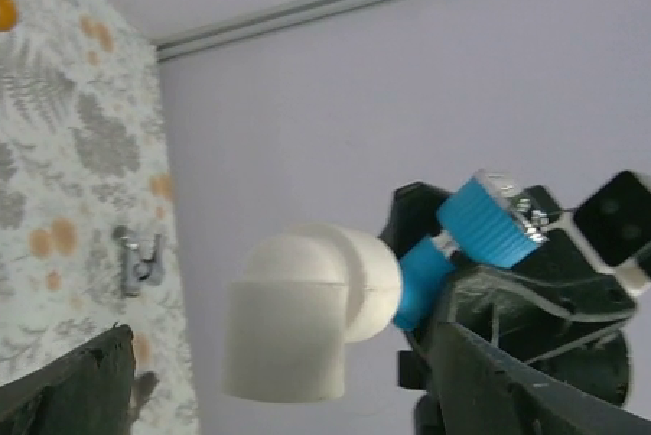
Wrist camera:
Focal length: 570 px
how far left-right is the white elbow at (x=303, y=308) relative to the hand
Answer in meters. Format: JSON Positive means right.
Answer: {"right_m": 0.005}
